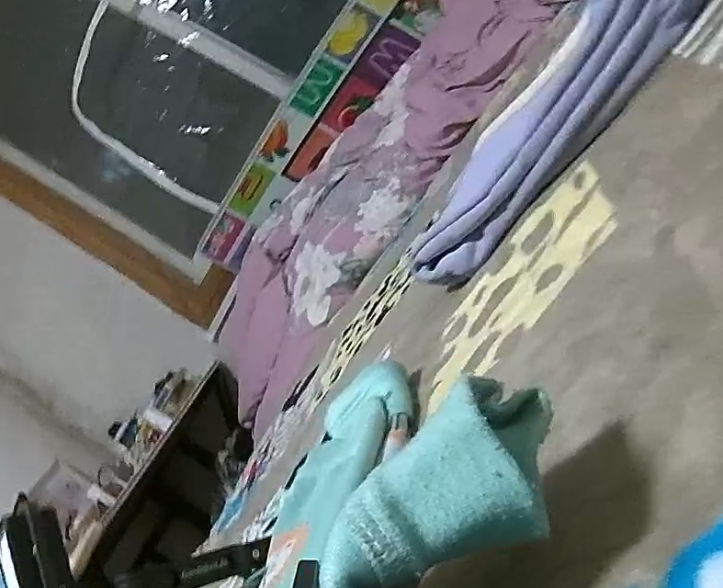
Q: When you look at this picture and think about how far things are from the camera, which would you say is nearer, the surface at [77, 370] or the surface at [147, 102]?
A: The surface at [147, 102].
Q: camera distance: the surface at [220, 366] less than the surface at [165, 72]? Return a boolean.
A: False
Q: What's the camera depth reading for the surface at [414, 136] (m)?
A: ~1.42 meters.
Q: How far is the surface at [165, 72] from the surface at [84, 184] (m)?
A: ~0.48 meters.
Q: How far does the surface at [84, 184] lie from the point of view of this shot (m)?
A: ~2.07 meters.
